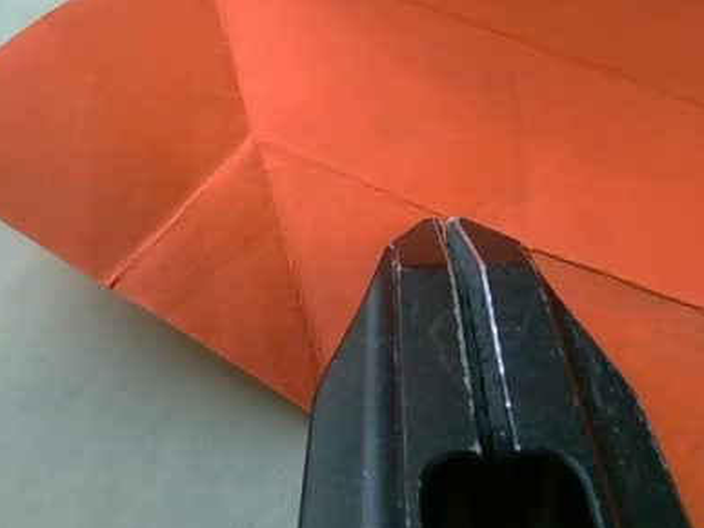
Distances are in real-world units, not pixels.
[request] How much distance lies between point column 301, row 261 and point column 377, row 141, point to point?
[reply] 2.5 cm
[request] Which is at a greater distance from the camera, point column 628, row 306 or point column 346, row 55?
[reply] point column 346, row 55
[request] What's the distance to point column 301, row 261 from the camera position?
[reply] 10.3 cm
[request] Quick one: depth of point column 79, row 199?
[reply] 10.6 cm
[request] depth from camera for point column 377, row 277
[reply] 8.2 cm
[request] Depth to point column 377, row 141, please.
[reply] 11.4 cm
